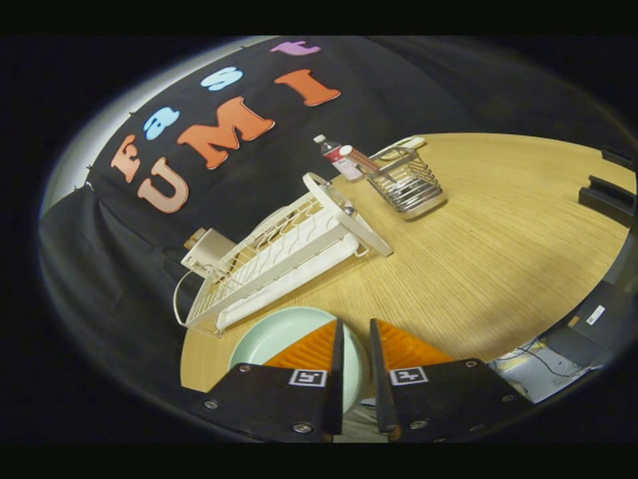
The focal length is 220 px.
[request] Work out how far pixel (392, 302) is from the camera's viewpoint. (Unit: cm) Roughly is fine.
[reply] approx. 20 cm
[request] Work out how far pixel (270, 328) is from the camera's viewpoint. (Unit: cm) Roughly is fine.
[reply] approx. 27 cm
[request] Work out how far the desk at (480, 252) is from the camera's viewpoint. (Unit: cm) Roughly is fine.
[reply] approx. 17 cm
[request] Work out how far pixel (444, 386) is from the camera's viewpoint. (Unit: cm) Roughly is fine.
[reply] approx. 5 cm
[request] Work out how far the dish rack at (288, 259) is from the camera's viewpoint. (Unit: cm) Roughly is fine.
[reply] approx. 28 cm
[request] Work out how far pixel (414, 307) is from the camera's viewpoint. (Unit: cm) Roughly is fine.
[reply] approx. 18 cm
